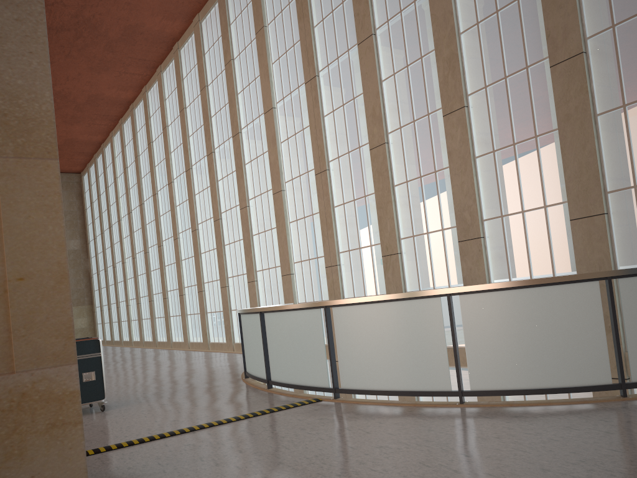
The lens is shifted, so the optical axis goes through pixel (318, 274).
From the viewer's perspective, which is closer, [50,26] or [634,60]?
[634,60]

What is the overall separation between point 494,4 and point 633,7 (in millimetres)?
3604

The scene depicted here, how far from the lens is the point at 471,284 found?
14.8m

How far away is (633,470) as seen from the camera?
4905 mm

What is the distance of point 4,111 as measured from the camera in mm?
5349

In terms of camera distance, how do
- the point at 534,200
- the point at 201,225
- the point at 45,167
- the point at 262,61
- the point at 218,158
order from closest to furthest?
the point at 45,167, the point at 534,200, the point at 262,61, the point at 218,158, the point at 201,225

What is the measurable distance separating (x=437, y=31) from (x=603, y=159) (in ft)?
20.1

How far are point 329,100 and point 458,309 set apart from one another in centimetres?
919

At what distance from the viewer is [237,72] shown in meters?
25.8

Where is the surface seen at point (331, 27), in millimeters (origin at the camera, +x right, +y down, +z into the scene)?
(472, -8731, 19436)

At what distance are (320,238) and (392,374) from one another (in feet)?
40.9

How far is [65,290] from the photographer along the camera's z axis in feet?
18.0

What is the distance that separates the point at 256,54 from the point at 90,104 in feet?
67.2

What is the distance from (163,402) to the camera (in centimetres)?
1171

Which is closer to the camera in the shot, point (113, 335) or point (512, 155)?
point (512, 155)

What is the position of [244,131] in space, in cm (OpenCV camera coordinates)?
(-347, -671, 2566)

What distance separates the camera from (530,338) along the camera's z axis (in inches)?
310

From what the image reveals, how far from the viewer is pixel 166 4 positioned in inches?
1088

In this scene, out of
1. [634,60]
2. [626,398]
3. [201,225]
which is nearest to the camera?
[626,398]

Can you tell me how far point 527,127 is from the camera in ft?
43.4

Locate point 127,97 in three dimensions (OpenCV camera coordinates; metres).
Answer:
(-13.45, -12.49, 38.71)

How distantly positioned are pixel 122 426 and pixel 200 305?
22.1 meters

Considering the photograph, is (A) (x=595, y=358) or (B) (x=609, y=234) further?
(B) (x=609, y=234)
